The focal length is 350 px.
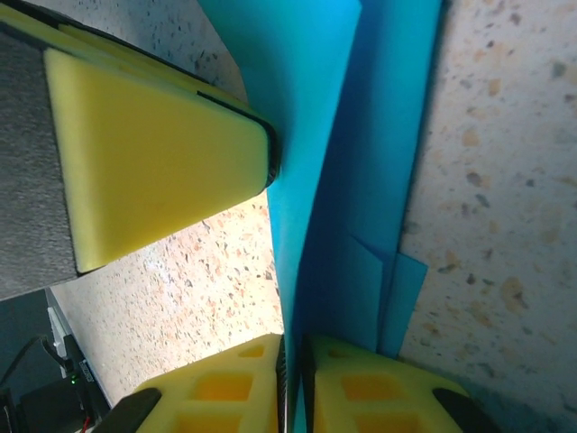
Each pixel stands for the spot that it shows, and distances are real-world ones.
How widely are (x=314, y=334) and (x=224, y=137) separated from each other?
51 millimetres

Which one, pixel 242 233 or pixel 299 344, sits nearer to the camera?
pixel 299 344

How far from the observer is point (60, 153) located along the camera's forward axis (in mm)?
53

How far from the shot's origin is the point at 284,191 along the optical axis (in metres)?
0.086

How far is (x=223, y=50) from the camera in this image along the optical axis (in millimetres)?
102

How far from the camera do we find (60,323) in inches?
22.34

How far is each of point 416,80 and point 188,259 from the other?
0.379 ft

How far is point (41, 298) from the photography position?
2.086 feet

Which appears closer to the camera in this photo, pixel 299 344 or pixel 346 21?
pixel 346 21

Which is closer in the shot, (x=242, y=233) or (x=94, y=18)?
(x=242, y=233)

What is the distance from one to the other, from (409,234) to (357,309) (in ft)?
0.071

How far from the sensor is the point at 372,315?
0.076 metres

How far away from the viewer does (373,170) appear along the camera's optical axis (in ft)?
0.226

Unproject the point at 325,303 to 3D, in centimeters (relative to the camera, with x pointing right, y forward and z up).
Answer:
(0.8, 8.4, -2.0)

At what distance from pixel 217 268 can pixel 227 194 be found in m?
0.064

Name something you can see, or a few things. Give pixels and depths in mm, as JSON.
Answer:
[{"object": "upright folded paper", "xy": [361, 180], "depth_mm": 71}]

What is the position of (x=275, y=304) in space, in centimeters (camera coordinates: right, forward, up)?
(-0.4, 10.7, -2.5)

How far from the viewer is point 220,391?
0.228 feet
